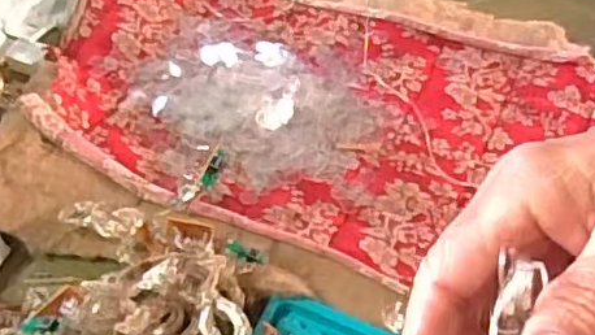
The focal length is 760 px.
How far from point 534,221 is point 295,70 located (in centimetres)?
23.6

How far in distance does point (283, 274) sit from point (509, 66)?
19.7cm

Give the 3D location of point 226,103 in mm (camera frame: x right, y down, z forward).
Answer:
(-40, -37, 440)

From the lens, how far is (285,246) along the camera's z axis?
1.261ft

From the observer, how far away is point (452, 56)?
46.2cm

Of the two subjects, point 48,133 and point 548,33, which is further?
point 548,33

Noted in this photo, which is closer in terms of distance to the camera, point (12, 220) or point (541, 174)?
point (541, 174)

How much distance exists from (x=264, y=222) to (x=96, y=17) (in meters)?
0.189

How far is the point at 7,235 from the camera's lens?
0.398 metres

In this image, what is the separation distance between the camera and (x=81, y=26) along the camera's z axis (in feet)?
1.594

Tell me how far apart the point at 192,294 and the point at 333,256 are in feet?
0.234

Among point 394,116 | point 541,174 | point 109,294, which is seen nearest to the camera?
point 541,174

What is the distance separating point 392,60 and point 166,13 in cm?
14.9

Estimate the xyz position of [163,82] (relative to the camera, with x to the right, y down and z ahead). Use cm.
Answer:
(-7.9, -5.1, 45.5)

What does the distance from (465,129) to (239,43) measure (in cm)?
15.1

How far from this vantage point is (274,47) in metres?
0.469

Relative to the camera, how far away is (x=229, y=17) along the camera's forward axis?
0.490m

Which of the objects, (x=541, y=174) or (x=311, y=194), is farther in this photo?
(x=311, y=194)

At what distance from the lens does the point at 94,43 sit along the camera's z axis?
1.568 feet

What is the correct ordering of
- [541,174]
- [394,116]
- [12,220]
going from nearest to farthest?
1. [541,174]
2. [12,220]
3. [394,116]

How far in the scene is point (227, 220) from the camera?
39.3cm

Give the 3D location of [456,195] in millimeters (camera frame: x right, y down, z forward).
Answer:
(85, 15, 403)

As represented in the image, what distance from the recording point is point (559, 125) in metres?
0.429
